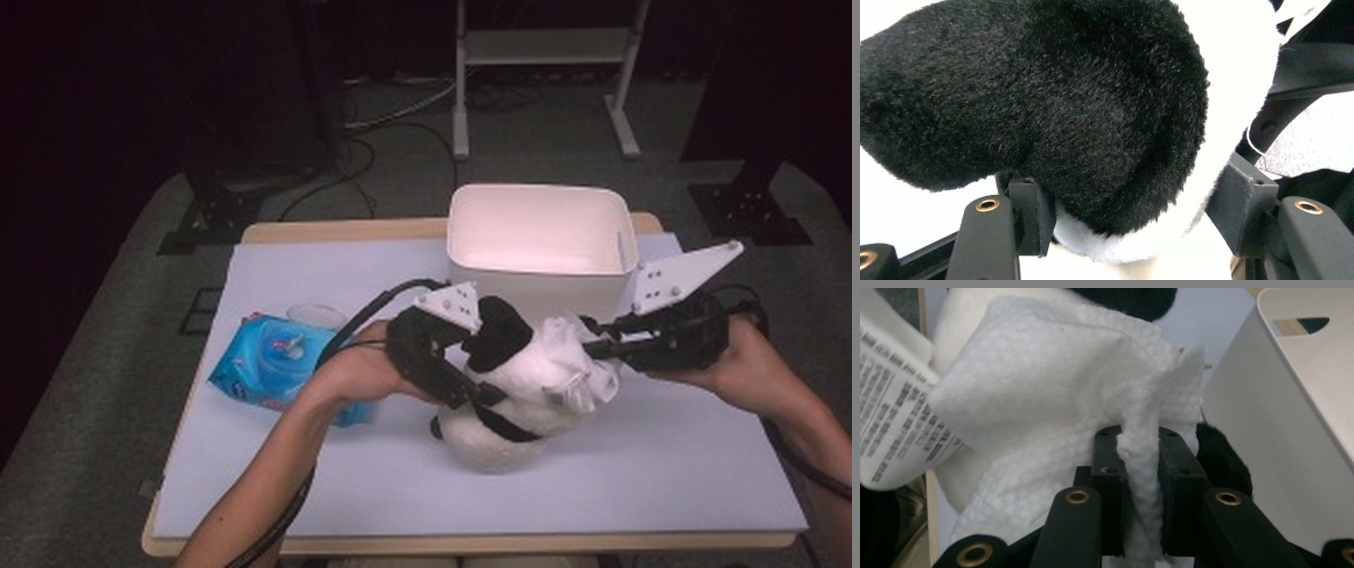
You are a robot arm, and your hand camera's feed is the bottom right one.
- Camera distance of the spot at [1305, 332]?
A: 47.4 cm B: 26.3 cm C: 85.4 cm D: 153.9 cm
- A
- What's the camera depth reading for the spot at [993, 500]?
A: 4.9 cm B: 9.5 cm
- B
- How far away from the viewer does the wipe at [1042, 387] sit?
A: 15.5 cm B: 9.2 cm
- B
